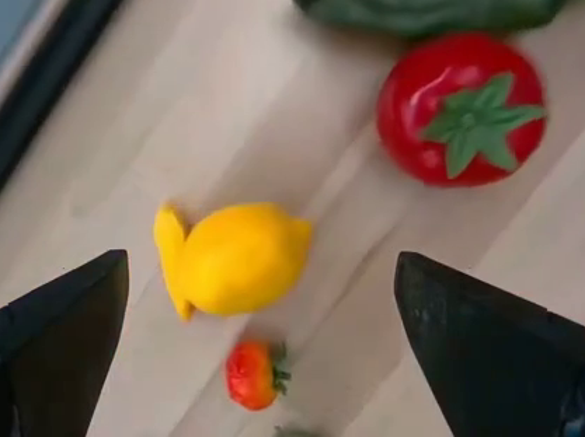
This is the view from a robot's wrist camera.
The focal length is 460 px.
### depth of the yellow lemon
The depth is 8.3 in.

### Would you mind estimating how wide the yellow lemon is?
2.0 in, roughly.

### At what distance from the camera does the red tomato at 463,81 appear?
7.2 in from the camera.

